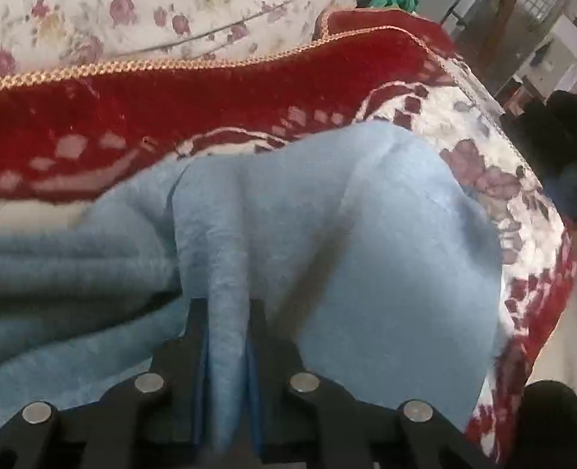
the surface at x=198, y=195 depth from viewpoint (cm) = 16
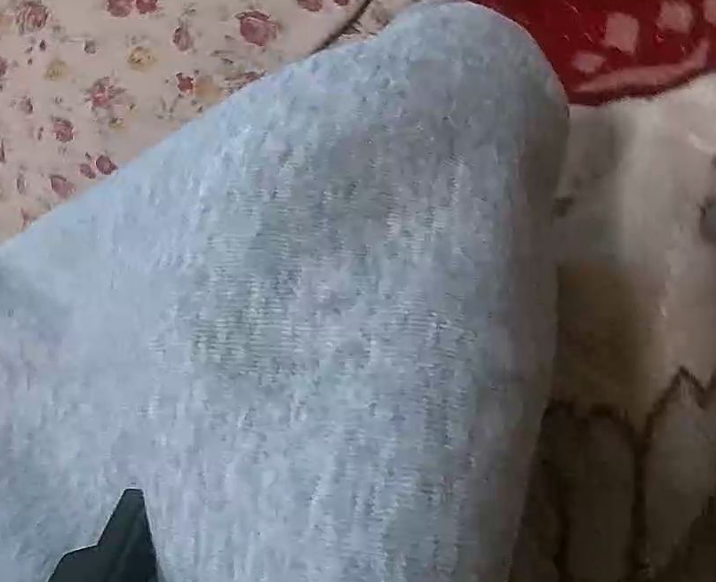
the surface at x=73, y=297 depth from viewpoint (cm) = 14
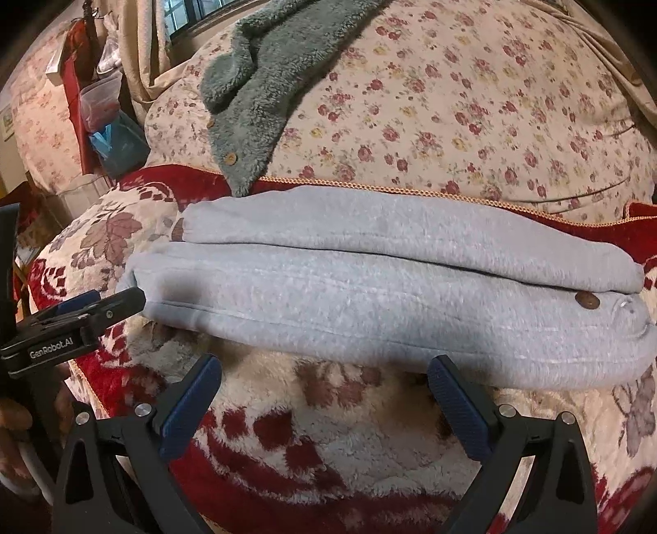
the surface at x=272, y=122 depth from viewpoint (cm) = 41
